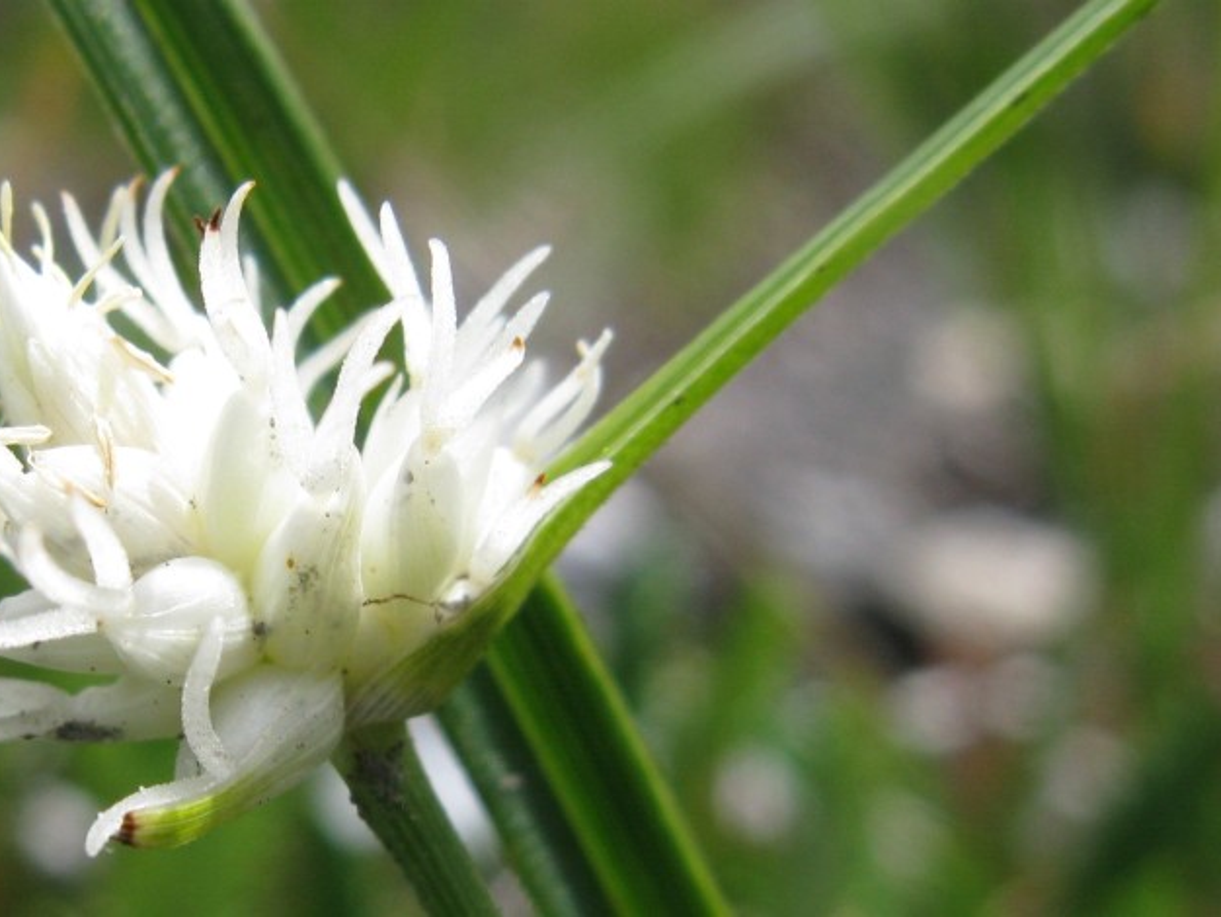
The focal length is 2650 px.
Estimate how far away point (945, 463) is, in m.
0.209
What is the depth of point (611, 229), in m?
0.222
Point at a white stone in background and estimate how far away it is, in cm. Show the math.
Location: (991, 580)
Edges: (888, 570), (1093, 588)
Span in the image = √((1093 - 888)² + (588 - 570)²) = 206 px
Physical span ≈ 1.4 cm
Depth = focal length × physical span / span in the image = 2650 × 1.4 / 206 = 18.0 cm
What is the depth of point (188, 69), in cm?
8.2
